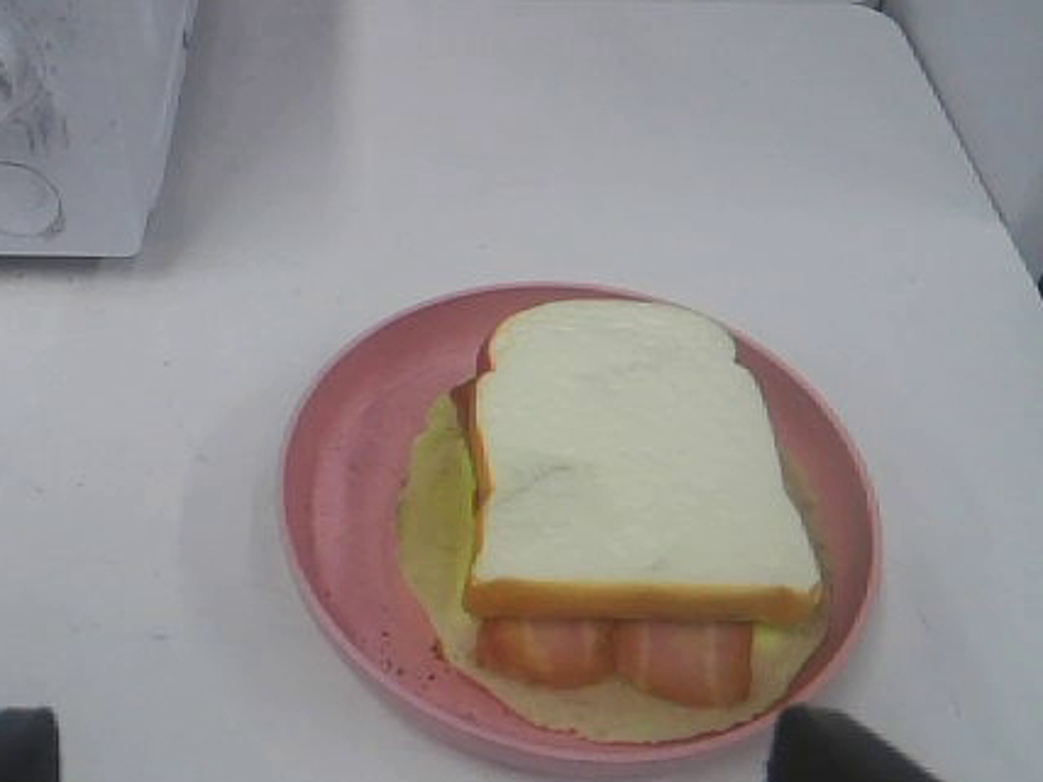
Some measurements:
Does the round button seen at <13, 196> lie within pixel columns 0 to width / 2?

Yes.

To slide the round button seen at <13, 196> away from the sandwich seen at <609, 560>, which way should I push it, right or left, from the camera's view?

Left.

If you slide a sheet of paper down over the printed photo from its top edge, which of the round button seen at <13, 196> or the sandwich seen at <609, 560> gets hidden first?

The round button.

